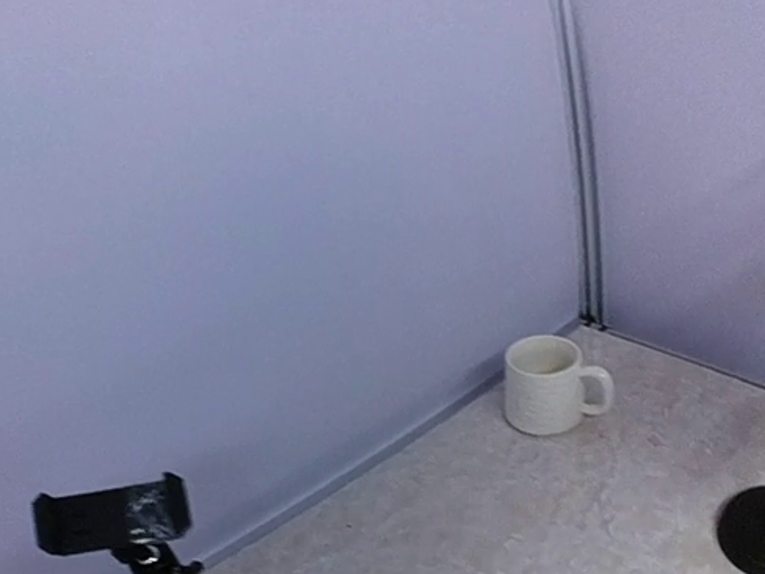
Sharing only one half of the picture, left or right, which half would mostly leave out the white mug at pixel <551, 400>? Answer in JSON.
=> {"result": "left"}
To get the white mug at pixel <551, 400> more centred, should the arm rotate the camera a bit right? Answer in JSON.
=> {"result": "yes"}
